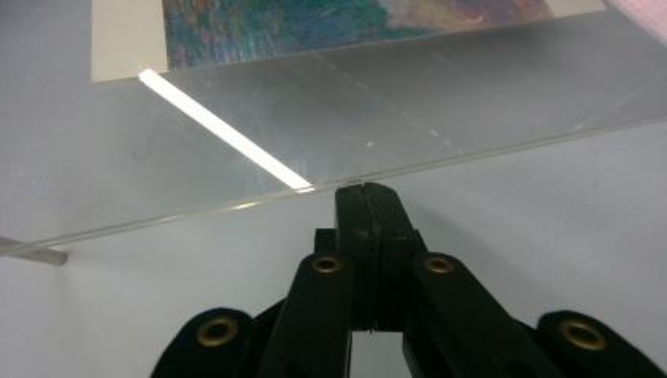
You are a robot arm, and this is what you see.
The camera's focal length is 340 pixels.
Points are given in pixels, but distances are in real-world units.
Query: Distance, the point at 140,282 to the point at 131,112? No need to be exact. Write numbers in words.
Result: eight centimetres
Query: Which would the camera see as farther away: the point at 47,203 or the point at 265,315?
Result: the point at 47,203
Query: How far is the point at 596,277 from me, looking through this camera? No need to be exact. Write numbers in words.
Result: twelve centimetres
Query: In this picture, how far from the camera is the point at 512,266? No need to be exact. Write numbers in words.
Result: thirteen centimetres
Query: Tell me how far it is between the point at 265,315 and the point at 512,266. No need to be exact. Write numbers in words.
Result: ten centimetres
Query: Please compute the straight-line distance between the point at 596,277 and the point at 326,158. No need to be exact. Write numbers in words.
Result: eleven centimetres
